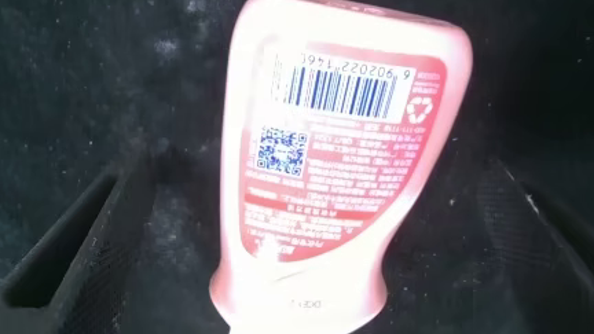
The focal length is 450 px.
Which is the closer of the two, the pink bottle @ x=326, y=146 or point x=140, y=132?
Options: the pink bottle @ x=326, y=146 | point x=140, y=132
the pink bottle @ x=326, y=146
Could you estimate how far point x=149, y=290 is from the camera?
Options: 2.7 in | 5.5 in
5.5 in
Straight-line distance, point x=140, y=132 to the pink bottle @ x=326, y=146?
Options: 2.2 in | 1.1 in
2.2 in
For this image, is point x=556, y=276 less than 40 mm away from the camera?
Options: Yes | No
No
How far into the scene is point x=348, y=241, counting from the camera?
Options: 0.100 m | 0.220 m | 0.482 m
0.100 m
